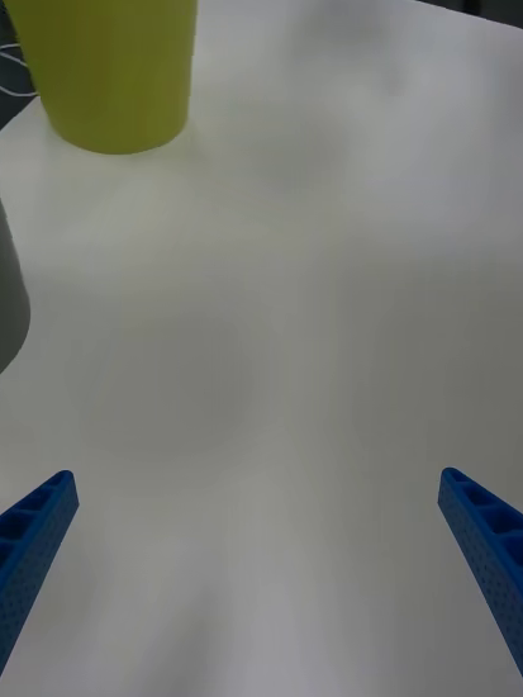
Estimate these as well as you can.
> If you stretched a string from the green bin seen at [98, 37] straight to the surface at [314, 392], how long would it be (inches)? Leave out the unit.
14.0
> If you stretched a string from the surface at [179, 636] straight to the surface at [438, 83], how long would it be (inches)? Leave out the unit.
29.1
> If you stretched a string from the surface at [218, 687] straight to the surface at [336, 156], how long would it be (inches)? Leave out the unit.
20.6
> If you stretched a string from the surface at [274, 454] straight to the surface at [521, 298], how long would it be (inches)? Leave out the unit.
11.7
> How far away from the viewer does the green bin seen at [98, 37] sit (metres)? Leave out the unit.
0.423
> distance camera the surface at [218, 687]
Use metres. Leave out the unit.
0.290
